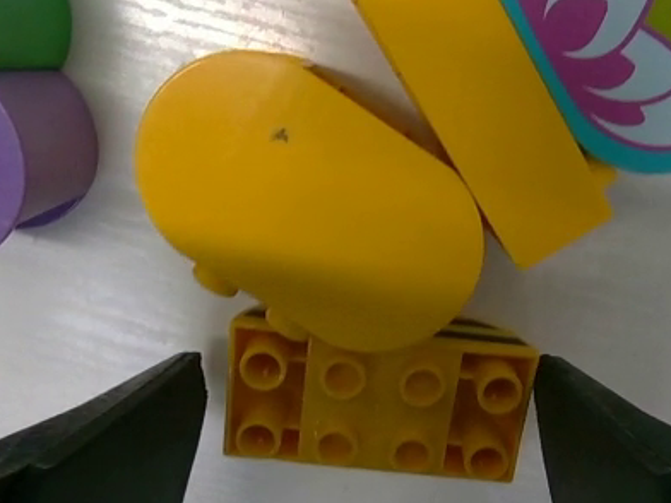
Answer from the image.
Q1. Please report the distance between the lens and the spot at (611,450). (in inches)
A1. Roughly 3.6 inches.

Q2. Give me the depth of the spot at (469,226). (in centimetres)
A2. Roughly 11.4 centimetres.

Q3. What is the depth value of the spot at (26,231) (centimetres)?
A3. Roughly 15.1 centimetres.

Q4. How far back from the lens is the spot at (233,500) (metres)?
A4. Roughly 0.166 metres.

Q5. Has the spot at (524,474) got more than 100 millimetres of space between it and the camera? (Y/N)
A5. Y.

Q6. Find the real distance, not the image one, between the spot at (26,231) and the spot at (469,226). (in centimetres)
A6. Roughly 9.7 centimetres.

